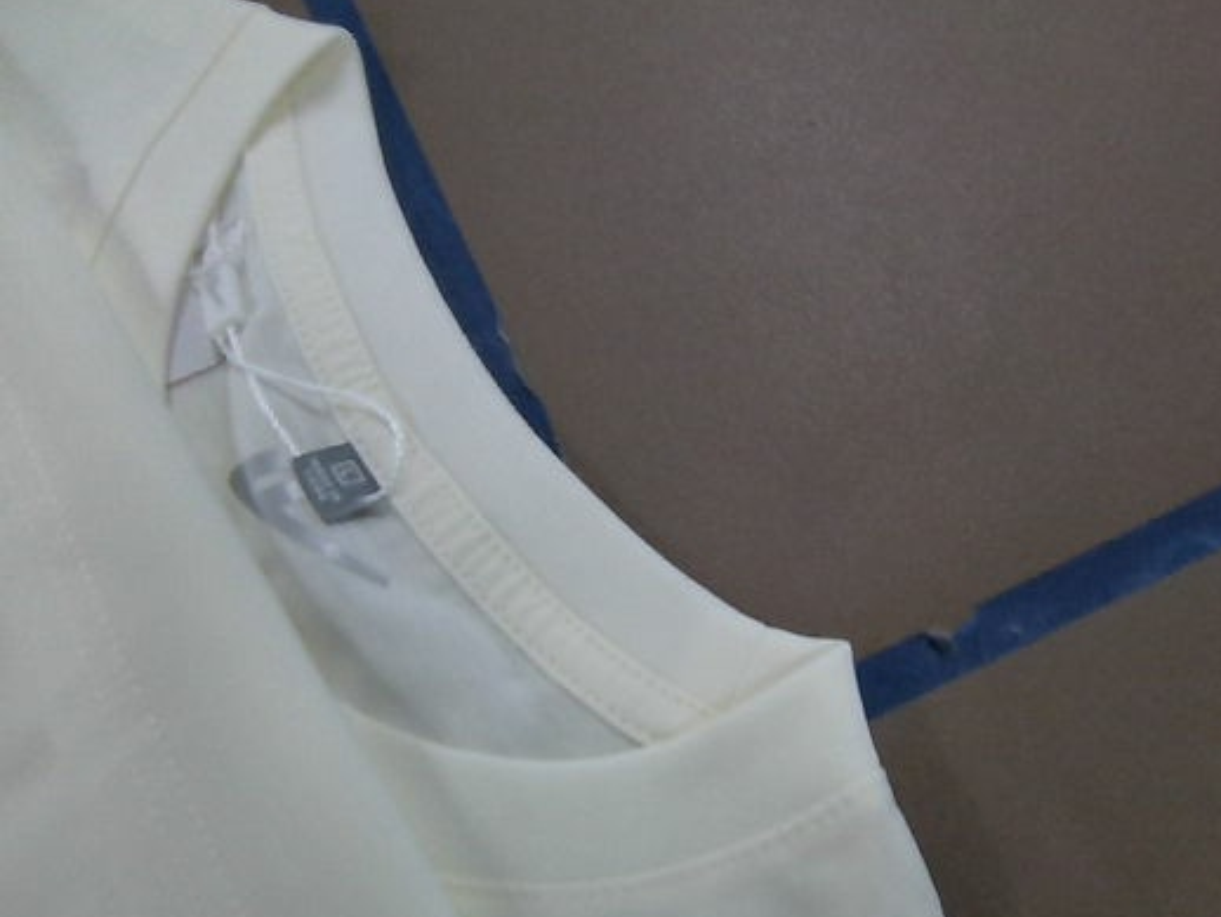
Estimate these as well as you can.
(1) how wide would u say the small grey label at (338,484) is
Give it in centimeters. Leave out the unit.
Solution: 1.2
